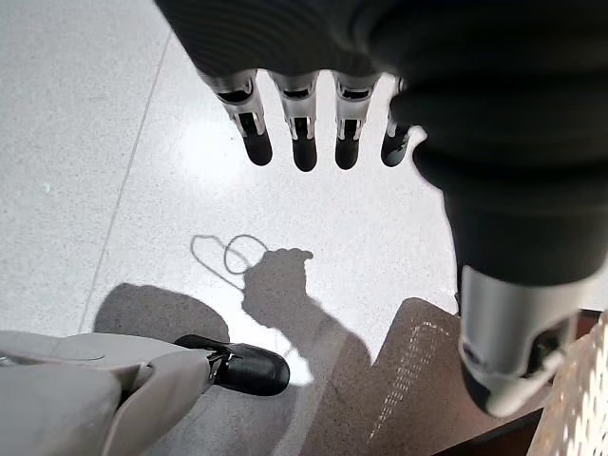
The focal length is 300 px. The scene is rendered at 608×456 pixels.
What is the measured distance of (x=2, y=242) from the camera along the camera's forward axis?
0.487 m

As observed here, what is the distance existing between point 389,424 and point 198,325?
1.244ft

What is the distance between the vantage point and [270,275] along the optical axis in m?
0.552

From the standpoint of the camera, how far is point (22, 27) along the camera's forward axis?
55.8 cm

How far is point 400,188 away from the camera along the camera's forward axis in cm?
63.3

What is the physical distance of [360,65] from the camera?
0.273 feet

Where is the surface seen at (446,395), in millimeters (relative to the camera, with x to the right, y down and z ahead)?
(251, 277, 549)

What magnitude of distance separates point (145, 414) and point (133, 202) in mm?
437

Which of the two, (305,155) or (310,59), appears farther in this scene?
(305,155)

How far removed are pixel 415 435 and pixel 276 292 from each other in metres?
0.352

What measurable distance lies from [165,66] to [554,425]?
768mm

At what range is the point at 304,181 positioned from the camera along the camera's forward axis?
1.965ft

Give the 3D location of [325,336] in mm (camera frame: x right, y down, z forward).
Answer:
(27, 169, 545)

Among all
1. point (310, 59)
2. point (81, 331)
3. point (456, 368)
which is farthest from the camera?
point (456, 368)

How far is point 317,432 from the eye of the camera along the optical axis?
1.683ft

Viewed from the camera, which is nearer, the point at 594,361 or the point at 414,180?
the point at 594,361

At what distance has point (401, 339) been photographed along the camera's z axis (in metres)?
0.562

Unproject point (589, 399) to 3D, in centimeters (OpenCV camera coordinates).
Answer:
(15.3, 8.5, 16.2)

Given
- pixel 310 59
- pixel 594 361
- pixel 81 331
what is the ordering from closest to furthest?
pixel 310 59 → pixel 594 361 → pixel 81 331

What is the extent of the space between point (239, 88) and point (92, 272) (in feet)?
1.760

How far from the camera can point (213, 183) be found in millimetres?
569

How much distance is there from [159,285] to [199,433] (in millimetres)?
254

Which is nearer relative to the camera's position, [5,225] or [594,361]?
[594,361]
